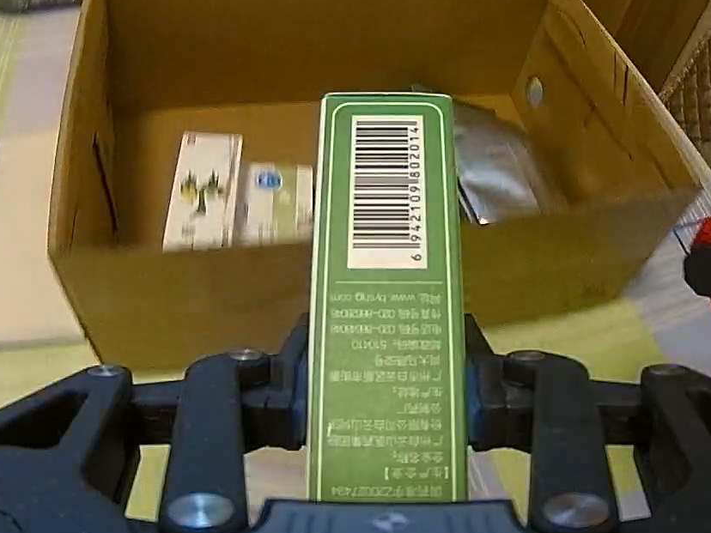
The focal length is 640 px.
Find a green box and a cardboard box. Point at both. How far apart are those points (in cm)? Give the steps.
Green box: at (385, 348), depth ≈ 11.7 cm
Cardboard box: at (209, 50), depth ≈ 43.5 cm
Offset in the image plane ≈ 17.4 cm
Depth offset = 43.5 - 11.7 = 31.8 cm
Total distance = sqrt(offset in the image plane^2 + depth offset^2) = sqrt(17.4^2 + 31.8^2) = 36.2 cm
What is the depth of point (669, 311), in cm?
43.4
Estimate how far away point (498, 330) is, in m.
0.402
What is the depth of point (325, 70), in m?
0.480
